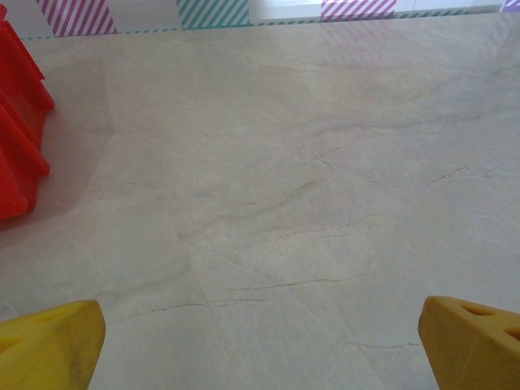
What 3D move, in the hand's own frame, puts the fingertips on the container near 16,153, in inches? Just the number. Use signs: + is right and up and forward. [-6.1, 0.3, 4.9]
